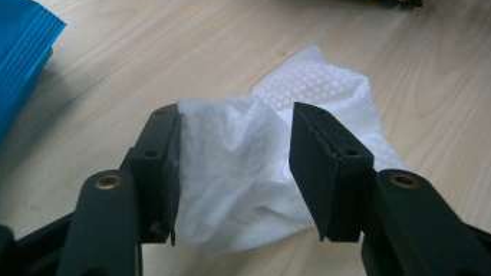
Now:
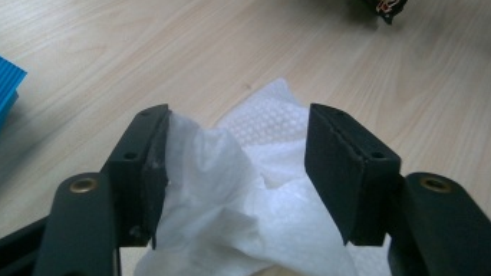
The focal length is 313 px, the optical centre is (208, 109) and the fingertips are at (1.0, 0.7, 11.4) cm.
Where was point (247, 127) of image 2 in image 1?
[284, 91]
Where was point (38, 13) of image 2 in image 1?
out of view
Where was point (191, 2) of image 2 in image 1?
out of view
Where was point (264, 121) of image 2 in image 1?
[303, 84]
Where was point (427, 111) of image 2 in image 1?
[467, 85]
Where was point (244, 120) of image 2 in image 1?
[281, 84]
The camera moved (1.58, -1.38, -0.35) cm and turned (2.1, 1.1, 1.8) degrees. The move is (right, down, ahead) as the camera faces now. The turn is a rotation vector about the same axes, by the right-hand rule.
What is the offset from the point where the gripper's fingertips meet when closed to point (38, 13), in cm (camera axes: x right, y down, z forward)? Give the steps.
Match in image 1: out of view, so can't triangulate
Estimated depth ≈ 21.4 cm
Right of the camera ≈ -11.8 cm
Down from the camera ≈ -6.6 cm
From the fingertips = (right, down, depth) − fingertips = (-11.8, -6.6, 21.4) − (1.0, 0.7, 11.4) = (-12.8, -7.3, 10.0) cm
Between the fingers? no
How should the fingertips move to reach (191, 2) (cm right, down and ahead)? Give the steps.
Match in image 1: out of view, so can't triangulate
Estimated depth ≈ 23.9 cm
Right of the camera = (x − centre x) × depth ÷ focal length = (191 − 208) × 23.9 ÷ 313 = -1.3 cm
Down from the camera = (y − centre y) × depth ÷ focal length = (2 − 109) × 23.9 ÷ 313 = -8.2 cm
From the fingertips = (right, down, depth) − fingertips = (-1.3, -8.2, 23.9) − (1.0, 0.7, 11.4) = (-2.3, -8.9, 12.5) cm
Between the fingers? no
